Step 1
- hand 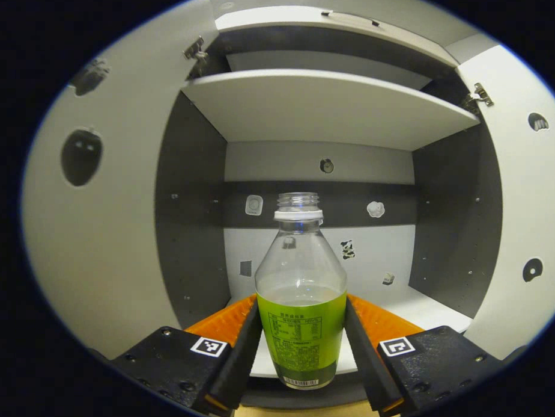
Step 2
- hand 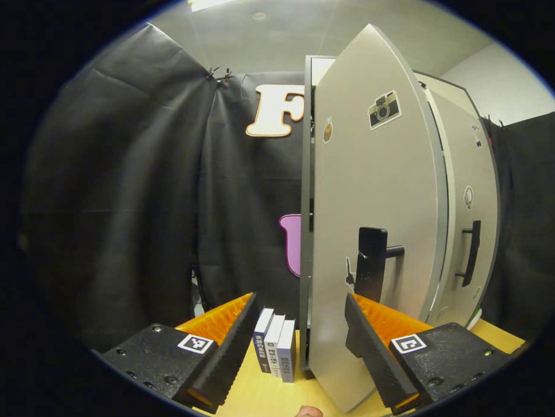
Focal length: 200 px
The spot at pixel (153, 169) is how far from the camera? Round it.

About 47 centimeters.

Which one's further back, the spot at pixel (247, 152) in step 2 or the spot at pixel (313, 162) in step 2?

The spot at pixel (247, 152) in step 2, by depth.

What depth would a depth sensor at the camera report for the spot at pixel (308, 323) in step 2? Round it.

35 centimeters, roughly.

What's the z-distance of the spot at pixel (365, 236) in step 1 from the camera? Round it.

That's 41 centimeters.

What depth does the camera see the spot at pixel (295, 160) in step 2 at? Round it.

Close to 73 centimeters.

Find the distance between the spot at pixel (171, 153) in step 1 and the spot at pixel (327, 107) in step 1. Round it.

24 centimeters

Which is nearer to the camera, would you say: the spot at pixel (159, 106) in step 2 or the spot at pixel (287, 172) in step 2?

The spot at pixel (159, 106) in step 2, by the look of it.

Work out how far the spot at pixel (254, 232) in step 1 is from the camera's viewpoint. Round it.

Approximately 40 centimeters.

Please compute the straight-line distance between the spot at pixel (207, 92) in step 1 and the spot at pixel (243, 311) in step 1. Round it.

Around 30 centimeters, point to point.

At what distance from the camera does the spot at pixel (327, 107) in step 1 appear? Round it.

Around 27 centimeters.

